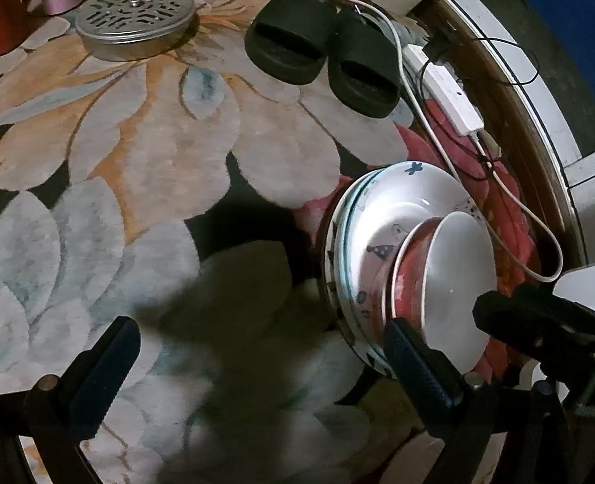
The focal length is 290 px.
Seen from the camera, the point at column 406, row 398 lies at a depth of 25 cm.
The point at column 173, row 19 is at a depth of 21 cm.
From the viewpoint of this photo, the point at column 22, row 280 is 15 cm away.
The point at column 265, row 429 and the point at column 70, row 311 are 18 cm apart.
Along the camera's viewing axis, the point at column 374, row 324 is 19 cm out.
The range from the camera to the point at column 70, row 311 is 16 cm.
